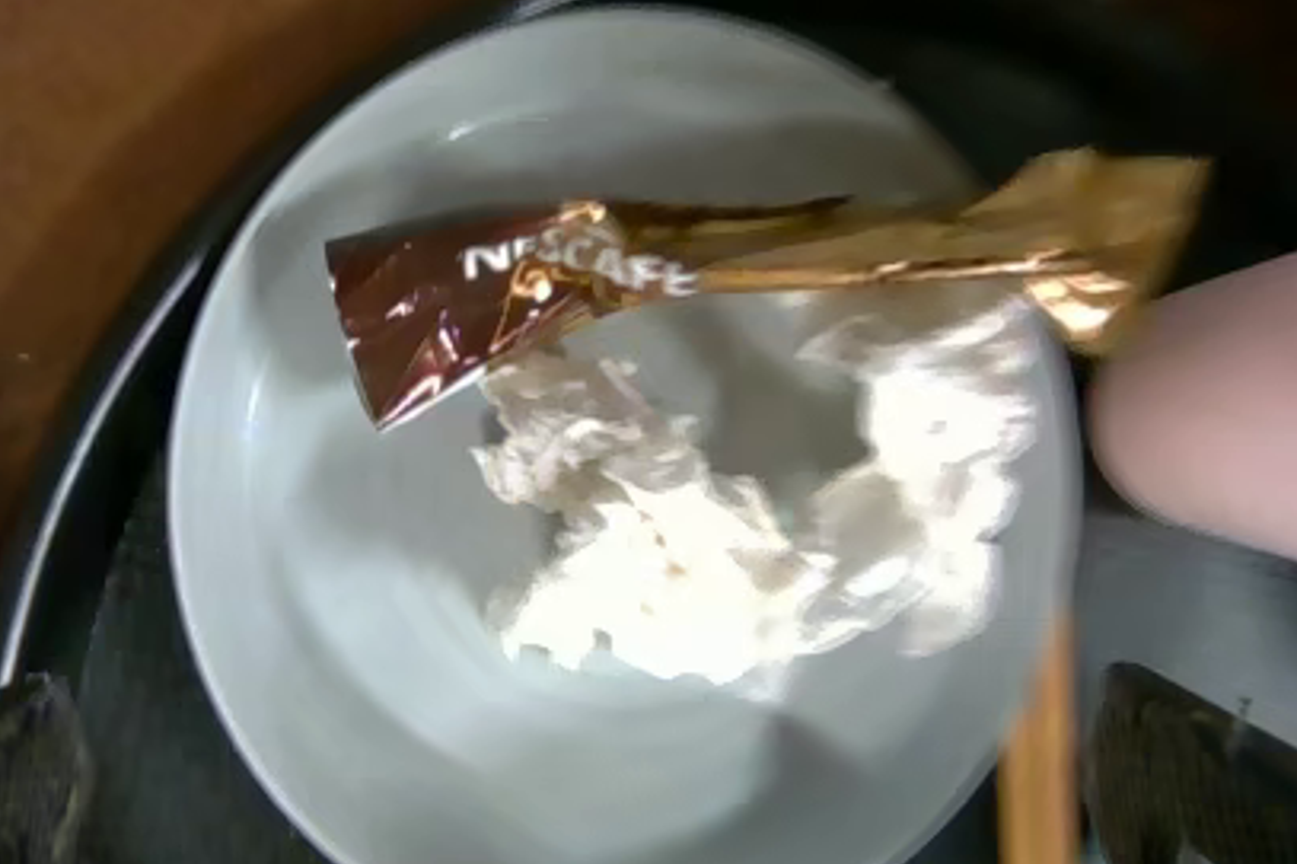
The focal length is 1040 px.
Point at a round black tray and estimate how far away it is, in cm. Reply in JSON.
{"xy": [1011, 55], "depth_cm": 25.4}
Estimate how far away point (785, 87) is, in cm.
23.1
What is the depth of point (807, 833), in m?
0.219
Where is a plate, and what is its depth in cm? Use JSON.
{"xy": [530, 792], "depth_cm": 21.4}
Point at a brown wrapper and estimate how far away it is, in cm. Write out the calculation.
Location: (466, 288)
Edge pixels: (343, 327), (1180, 241)
Span in the image = sqrt((1180 - 343)^2 + (327 - 241)^2) = 841 px
Real span ≈ 15.9 cm
Distance from the camera = focal length * real span / span in the image = 1040 * 15.9 / 841 = 19.7 cm
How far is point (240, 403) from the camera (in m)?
0.196
